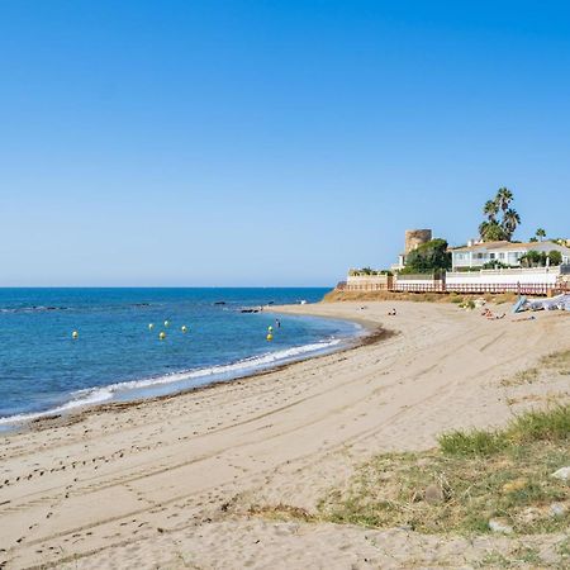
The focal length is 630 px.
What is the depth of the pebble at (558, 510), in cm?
740.6
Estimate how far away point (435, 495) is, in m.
8.49
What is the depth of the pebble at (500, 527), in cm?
725.8
